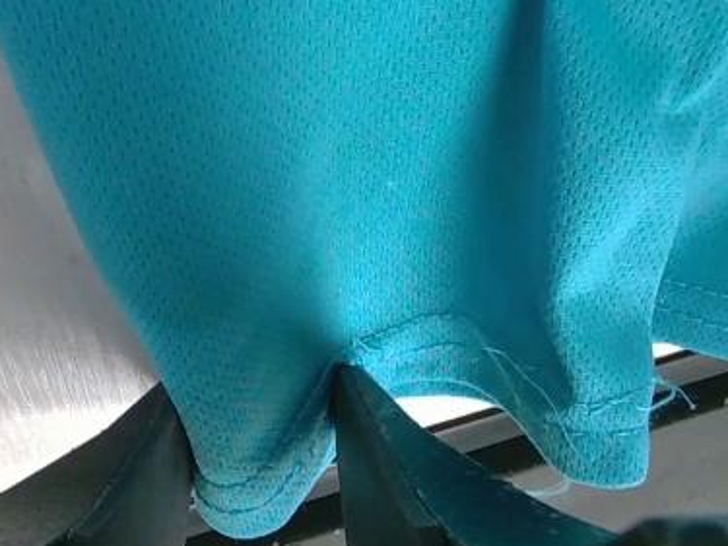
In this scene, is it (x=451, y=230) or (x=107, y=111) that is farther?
(x=451, y=230)

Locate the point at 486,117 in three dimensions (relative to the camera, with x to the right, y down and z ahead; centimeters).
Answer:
(2.0, -2.5, 13.1)

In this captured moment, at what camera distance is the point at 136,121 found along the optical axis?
4.01 inches

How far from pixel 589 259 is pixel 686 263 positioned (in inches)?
2.03

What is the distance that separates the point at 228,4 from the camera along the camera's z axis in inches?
3.82

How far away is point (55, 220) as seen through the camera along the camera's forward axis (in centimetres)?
11.1

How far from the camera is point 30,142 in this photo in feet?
0.335

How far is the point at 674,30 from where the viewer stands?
120 mm

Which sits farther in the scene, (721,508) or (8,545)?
(721,508)

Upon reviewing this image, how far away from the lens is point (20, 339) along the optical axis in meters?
0.125

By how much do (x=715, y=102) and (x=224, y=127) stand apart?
0.281 feet

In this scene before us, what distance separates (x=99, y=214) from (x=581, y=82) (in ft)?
0.245

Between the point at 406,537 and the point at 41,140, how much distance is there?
0.222 ft

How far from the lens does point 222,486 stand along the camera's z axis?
151 millimetres

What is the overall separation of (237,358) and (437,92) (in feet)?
0.181

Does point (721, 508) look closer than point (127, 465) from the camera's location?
No

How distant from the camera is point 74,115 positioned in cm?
9.8

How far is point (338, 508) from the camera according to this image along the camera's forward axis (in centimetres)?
21.6

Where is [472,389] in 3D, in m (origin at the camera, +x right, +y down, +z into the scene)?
(0.023, 0.025, 0.171)

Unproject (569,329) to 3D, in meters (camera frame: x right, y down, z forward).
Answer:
(0.038, 0.011, 0.149)

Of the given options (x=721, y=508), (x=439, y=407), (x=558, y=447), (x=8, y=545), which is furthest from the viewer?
(x=721, y=508)

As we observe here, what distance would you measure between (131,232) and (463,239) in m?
0.063

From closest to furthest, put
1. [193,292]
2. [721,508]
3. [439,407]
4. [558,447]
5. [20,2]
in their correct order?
1. [20,2]
2. [193,292]
3. [558,447]
4. [439,407]
5. [721,508]
